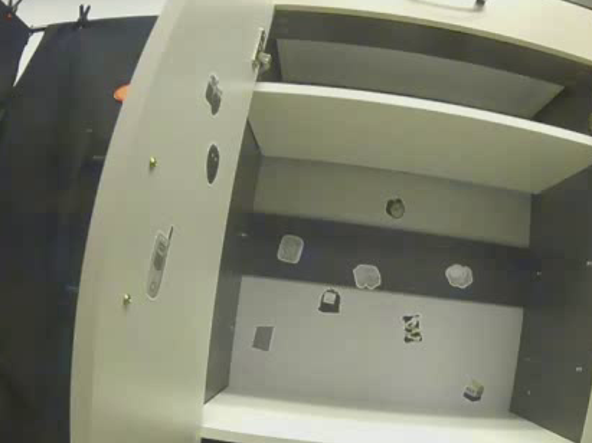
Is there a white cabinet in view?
yes
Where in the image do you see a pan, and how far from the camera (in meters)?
This photo doesn't show any pan.
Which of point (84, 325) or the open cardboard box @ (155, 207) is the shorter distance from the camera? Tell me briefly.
I'd need a view that shows the open cardboard box, and this one doesn't.
